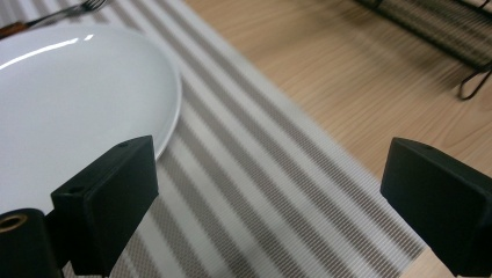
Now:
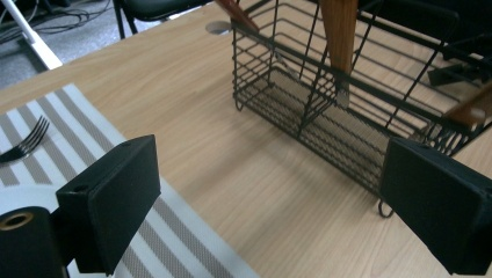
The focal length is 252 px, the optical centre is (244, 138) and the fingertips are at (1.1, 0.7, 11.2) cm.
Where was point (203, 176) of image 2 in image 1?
[267, 43]
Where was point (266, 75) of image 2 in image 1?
out of view
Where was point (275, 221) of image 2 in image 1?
[341, 87]
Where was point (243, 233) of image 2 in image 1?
[307, 92]
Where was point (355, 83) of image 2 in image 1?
out of view
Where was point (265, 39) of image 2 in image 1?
out of view
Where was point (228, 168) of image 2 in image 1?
[292, 40]
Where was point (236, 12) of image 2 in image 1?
out of view
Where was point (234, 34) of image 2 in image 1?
out of view
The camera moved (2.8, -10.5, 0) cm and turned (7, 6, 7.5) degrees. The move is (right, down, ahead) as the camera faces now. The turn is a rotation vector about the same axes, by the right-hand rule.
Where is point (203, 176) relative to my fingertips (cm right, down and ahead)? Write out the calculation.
Same point in image 1: (267, 43)
Lens distortion: small
Without the rotation = (267, 43) rotated by (-7, -6, -7.5) degrees = (230, 76)
Disparity in y = 76 - 176 = -100 px
Pixels from centre = 76 - 138 = -62 px
Depth = (focal length * move down - pixels from centre * move ahead) / disparity = (252 * (-10.5) - (-62) * 0) / (-100) = (-2646 - 0) / (-100) = -2646 / (-100) = 26.5 cm
Right of the camera = (x - centre x) * depth / focal length = (203 - 244) * 26.5 / 252 = -4.3 cm
Down from the camera = (y - centre y) * depth / focal length = (176 - 138) * 26.5 / 252 = 4.0 cm
From the fingertips = (right, down, depth) - fingertips = (-4.3, 4.0, 26.5) - (1.1, 0.7, 11.2) = (-5.4, 3.3, 15.3) cm
Would the fingertips close on that exact spot? no
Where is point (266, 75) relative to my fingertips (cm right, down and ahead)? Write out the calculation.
Same point in image 1: out of view, so can't triangulate
Depth by eye ~ 36.1 cm
Right of the camera = (x - centre x) * depth / focal length = (266 - 244) * 36.1 / 252 = 3.2 cm
Down from the camera = (y - centre y) * depth / focal length = (75 - 138) * 36.1 / 252 = -9.0 cm
From the fingertips = (right, down, depth) - fingertips = (3.2, -9.0, 36.1) - (1.1, 0.7, 11.2) = (2.1, -9.7, 24.9) cm
Would the fingertips close on that exact spot? no
